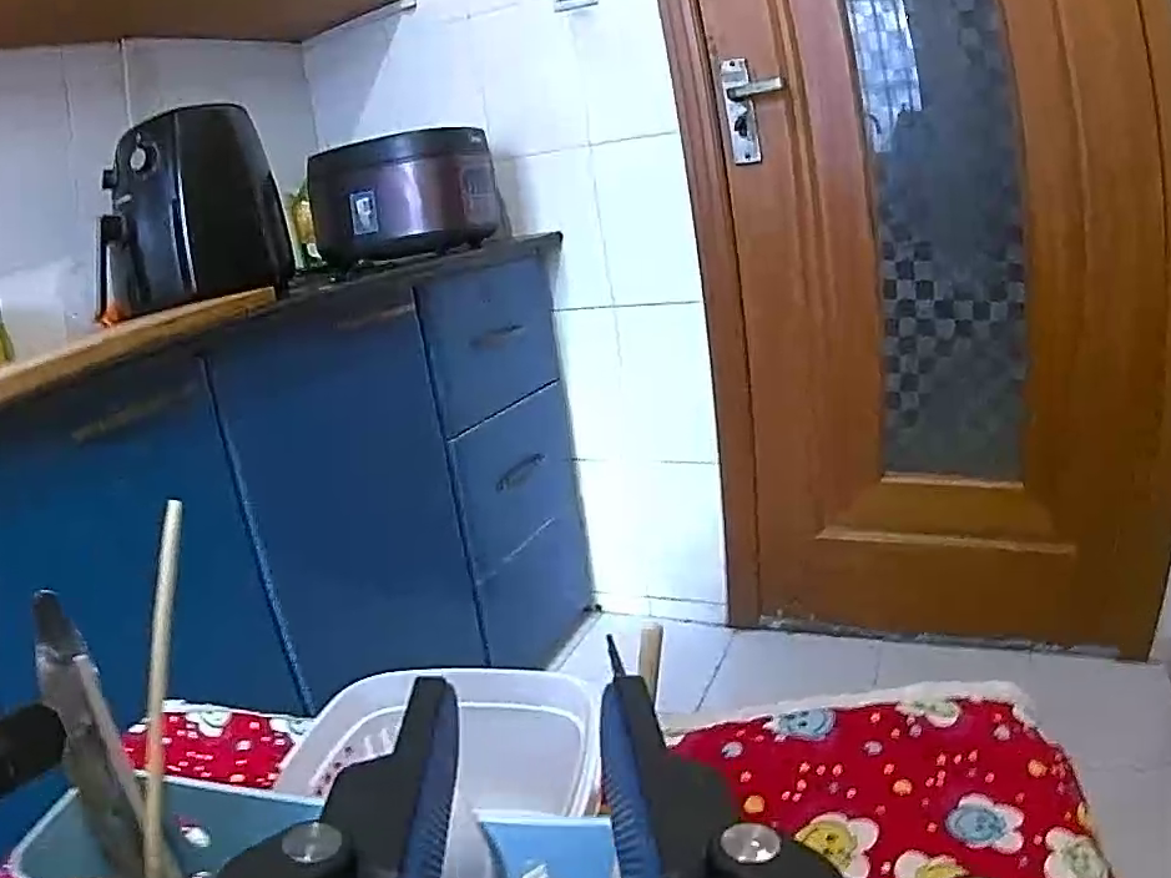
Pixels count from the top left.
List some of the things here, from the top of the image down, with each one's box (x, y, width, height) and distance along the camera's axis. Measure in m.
1. black air fryer: [100, 104, 194, 210]; 0.886 m
2. rice cooker: [307, 127, 196, 141]; 1.111 m
3. white plastic basket: [274, 668, 326, 148]; 0.348 m

